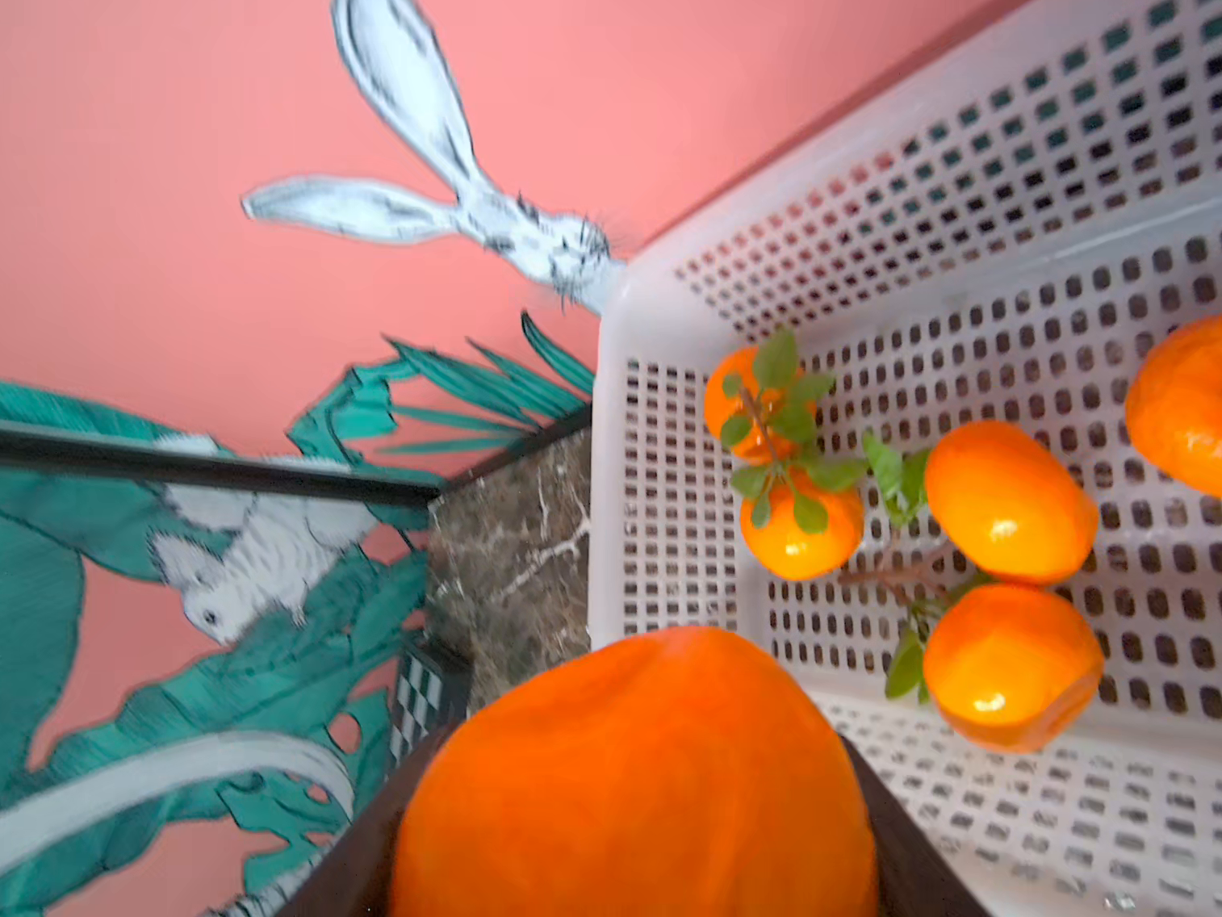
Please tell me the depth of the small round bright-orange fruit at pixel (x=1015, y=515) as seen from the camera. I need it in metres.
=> 0.196 m
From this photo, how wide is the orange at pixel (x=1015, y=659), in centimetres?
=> 5.9 cm
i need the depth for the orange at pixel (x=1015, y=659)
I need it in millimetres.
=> 187 mm
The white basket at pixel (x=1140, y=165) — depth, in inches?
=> 8.2 in
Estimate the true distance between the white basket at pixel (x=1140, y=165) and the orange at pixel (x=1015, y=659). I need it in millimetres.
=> 182 mm
